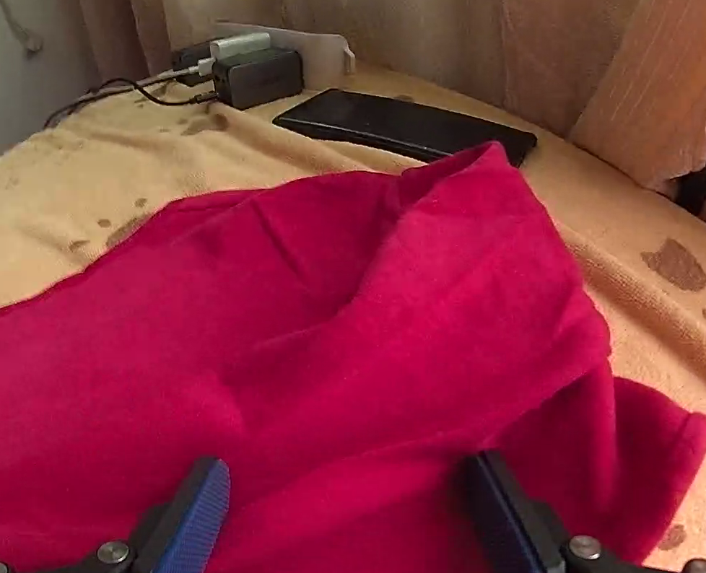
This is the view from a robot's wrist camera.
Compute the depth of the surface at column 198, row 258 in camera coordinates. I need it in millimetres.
188 millimetres
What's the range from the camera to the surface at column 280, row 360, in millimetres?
129 millimetres
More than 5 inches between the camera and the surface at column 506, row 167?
Yes
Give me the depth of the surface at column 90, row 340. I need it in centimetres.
15.9 centimetres
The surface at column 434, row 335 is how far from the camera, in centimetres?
12.8 centimetres
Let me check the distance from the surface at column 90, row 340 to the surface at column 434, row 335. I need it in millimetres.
135 millimetres
